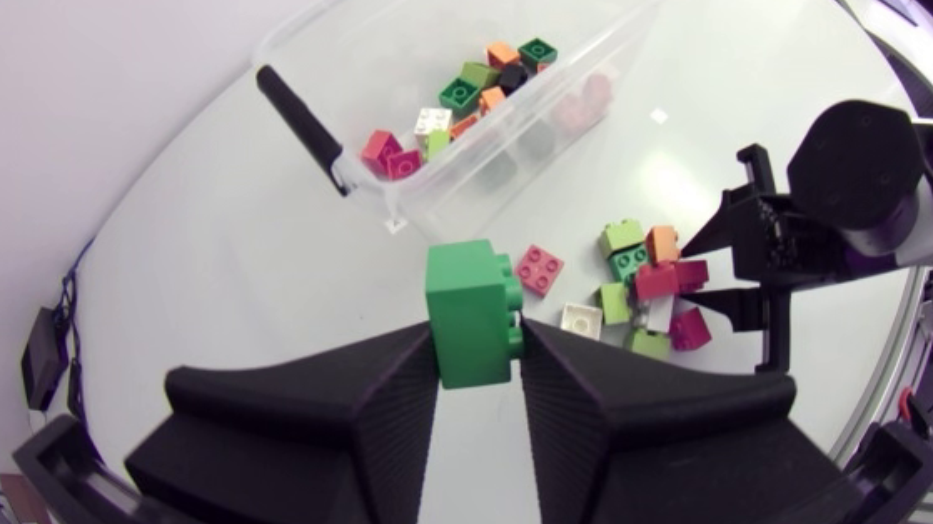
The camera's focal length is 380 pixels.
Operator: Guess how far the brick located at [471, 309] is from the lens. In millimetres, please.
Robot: 96
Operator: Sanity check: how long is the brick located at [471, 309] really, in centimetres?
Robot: 4.3
